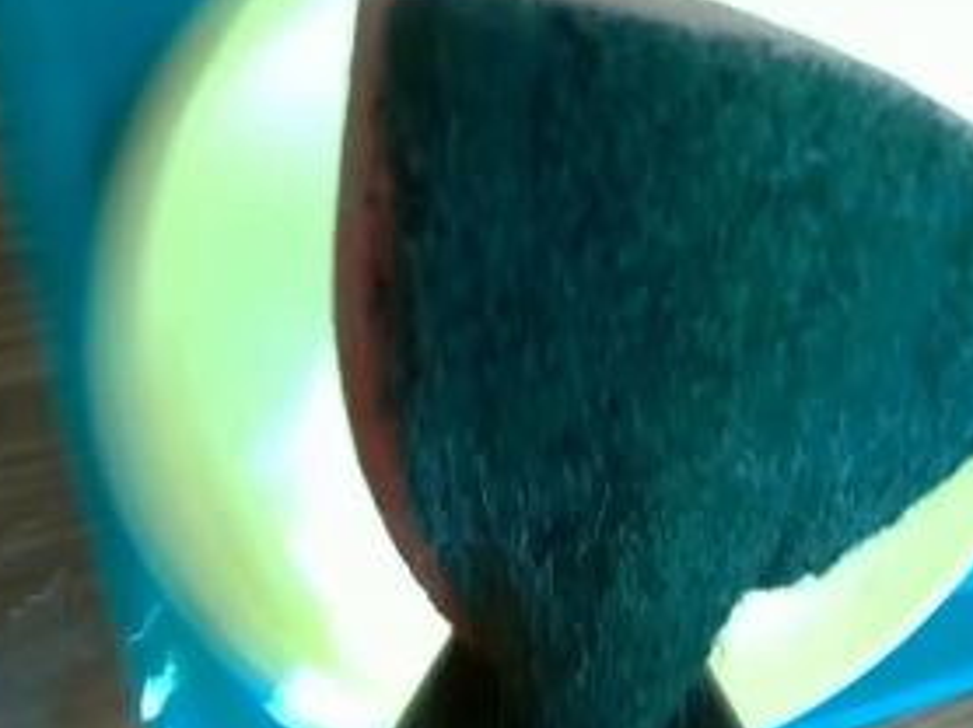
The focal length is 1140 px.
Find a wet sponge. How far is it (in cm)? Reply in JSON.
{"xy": [747, 295], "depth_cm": 6.7}
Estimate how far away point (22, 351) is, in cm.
19.4
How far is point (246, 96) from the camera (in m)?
0.181
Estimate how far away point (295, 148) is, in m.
0.190
